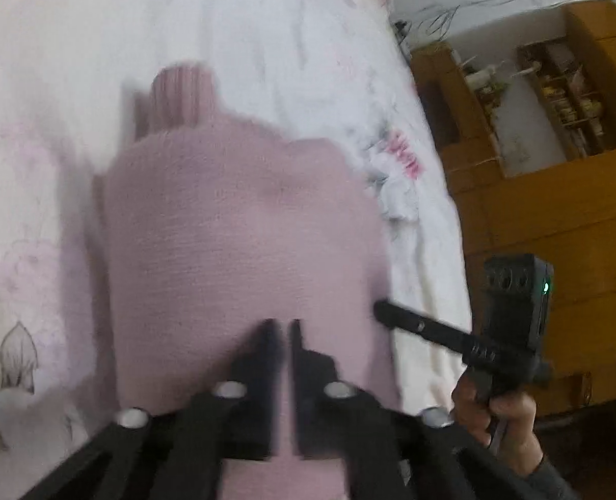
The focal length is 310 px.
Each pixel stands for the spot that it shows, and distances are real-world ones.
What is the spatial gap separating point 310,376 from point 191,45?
22.3 cm

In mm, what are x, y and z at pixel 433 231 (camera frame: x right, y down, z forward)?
(227, -33, 530)

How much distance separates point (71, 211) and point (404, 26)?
2109 mm

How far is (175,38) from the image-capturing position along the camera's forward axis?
0.542 ft

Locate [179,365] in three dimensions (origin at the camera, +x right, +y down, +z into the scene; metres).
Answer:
(-0.040, 0.037, 0.089)

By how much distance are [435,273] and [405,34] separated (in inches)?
72.05

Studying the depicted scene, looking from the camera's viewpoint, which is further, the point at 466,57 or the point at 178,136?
the point at 466,57

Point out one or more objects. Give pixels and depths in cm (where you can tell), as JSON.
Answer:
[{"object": "pink knit sweater", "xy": [243, 235], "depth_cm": 10.5}, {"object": "wooden cabinet", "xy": [586, 235]}, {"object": "white bedspread", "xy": [24, 72]}]

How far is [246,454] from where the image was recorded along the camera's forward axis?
0.06 meters

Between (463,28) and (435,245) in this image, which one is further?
(463,28)

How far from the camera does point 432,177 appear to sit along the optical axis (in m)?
0.64

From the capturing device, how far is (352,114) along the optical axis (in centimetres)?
37.2

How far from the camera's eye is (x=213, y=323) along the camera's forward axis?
9.4cm

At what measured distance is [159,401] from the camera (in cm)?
8.4

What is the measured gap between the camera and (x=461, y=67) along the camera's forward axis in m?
1.77

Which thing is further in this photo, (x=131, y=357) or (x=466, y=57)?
(x=466, y=57)

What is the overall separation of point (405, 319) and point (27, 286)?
219mm

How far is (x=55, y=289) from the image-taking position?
84 millimetres
